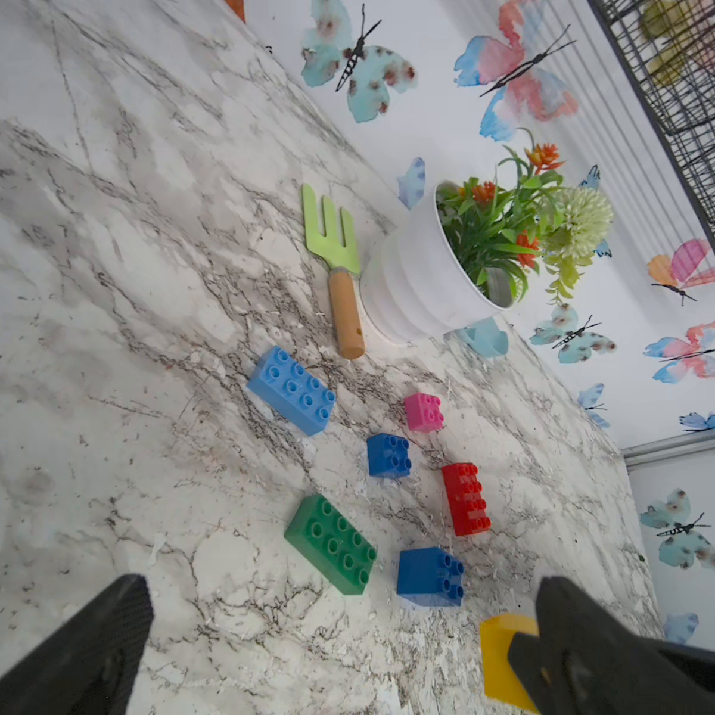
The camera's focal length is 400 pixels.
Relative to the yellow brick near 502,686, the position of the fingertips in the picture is higher.
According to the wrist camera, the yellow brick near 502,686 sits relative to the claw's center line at 128 mm down.
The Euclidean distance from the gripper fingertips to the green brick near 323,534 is 181 mm.
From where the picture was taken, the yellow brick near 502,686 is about 192 mm away.
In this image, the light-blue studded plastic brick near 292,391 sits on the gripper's left.
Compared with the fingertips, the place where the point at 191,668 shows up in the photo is lower.
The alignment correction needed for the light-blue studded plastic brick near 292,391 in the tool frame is 33 mm left and 58 mm down.
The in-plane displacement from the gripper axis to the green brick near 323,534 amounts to 10 mm left and 127 mm down.
